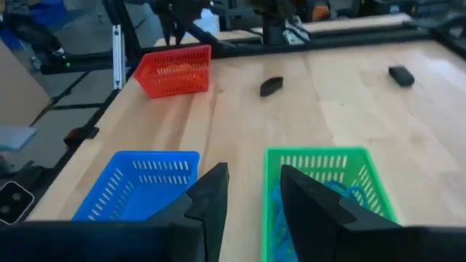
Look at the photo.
Considering only the image's vertical axis, to reach the green basket at (340, 164), which way does the red basket at (165, 65) need to move?
Answer: Down.
Does the green basket at (340, 164) have to move left or right to be centred horizontally in the picture?
Answer: Left.
Along the camera's axes, how far is it from the green basket at (340, 164) to the blue basket at (146, 177) in each of left/right, up/down and forward/back? A rough figure will do.
Answer: Left: 24cm / down: 2cm / forward: 4cm.
